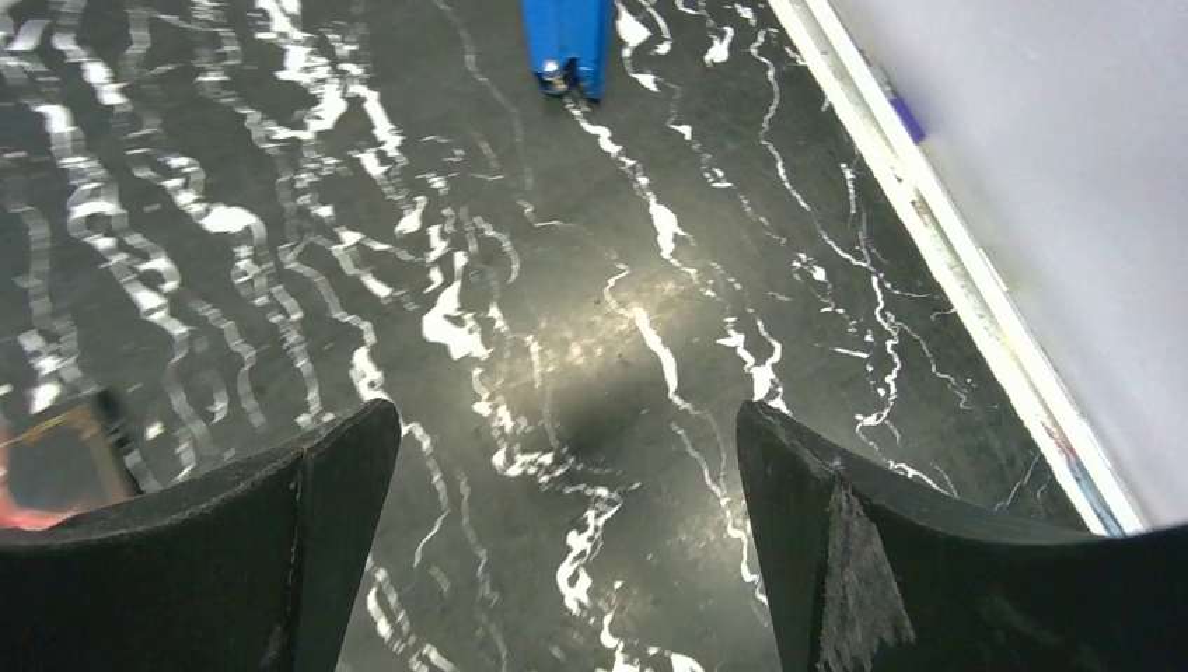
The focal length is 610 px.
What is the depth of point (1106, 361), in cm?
30.3
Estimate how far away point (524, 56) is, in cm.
33.0
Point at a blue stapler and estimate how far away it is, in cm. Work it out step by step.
Pixel: (566, 28)
Edges: (528, 51), (604, 51)
Apparent size = 604 − 528 = 76 px
Physical size ≈ 3.8 cm
Distance = focal length × physical size ÷ apparent size = 610 × 3.8 ÷ 76 = 30.5 cm
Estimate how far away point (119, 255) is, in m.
0.333
